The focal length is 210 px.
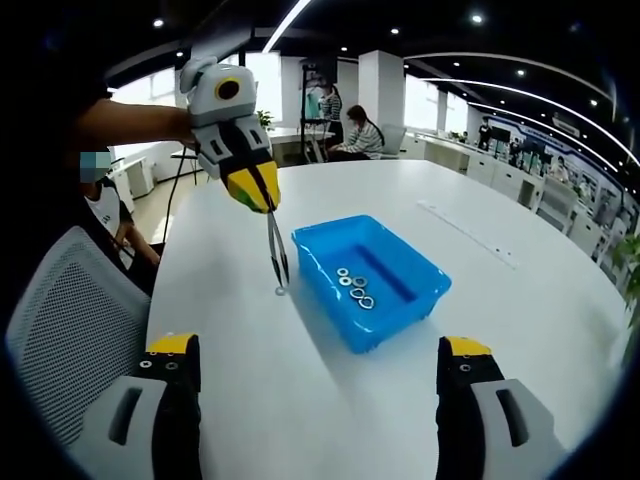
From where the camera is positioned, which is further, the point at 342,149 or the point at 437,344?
the point at 342,149

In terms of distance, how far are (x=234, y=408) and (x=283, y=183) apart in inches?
22.33

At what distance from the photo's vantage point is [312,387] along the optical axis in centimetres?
15.5

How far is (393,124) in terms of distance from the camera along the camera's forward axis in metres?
3.660

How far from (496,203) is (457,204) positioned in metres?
0.249

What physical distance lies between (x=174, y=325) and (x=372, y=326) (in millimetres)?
223

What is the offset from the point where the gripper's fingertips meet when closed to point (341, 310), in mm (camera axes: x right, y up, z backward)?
(13, 3, -56)

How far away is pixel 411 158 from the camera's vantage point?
288.8 centimetres

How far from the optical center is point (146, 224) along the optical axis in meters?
1.939

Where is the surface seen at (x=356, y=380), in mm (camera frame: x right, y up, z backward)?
(31, -123, -160)

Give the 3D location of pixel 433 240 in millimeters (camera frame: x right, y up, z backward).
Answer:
(206, 7, -352)

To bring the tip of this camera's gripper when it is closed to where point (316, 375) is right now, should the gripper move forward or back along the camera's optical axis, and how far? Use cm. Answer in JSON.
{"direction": "forward", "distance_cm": 4.0}

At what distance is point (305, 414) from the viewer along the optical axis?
13.3 cm

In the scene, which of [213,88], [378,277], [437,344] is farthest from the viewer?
[378,277]

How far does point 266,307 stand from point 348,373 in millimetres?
118

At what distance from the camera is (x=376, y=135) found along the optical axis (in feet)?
6.332

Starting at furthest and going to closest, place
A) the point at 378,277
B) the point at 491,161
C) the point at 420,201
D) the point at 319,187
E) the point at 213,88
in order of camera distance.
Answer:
1. the point at 491,161
2. the point at 319,187
3. the point at 420,201
4. the point at 378,277
5. the point at 213,88

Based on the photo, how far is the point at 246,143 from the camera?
0.635 ft

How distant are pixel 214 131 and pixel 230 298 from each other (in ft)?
0.646

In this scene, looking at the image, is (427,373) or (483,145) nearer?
(427,373)

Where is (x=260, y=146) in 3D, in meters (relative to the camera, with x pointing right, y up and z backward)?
(-0.064, 0.103, -0.198)

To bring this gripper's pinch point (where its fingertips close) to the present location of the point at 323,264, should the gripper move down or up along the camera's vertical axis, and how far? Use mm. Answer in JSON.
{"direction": "up", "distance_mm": 34}

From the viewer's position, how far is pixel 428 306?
17.5cm

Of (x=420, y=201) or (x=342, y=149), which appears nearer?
(x=420, y=201)

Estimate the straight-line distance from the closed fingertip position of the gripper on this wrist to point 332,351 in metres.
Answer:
0.075

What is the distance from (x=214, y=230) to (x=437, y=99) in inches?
249.53

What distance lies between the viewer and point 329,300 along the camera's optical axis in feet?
0.688
